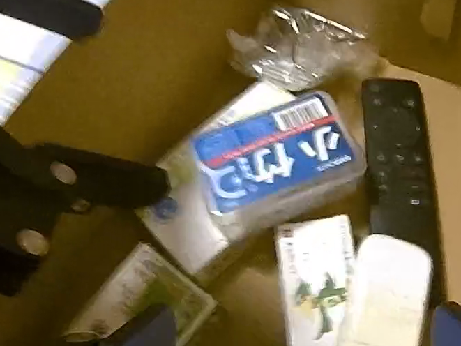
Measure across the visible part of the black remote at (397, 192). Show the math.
Real size ≈ 3.9 cm
Endpoints: (369, 195), (435, 189)
Size in pixels = √((435 - 369)² + (195 - 189)²) = 66 px
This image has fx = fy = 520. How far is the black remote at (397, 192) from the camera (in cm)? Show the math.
Distance from the camera = focal length · real size / size in pixels = 520 · 3.9 / 66 = 30.7 cm
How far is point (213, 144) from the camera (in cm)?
27.0
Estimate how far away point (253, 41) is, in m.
0.33
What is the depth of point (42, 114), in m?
0.22
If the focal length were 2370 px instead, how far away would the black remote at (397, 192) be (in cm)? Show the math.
Distance from the camera = focal length · real size / size in pixels = 2370 · 3.9 / 66 = 140.0 cm
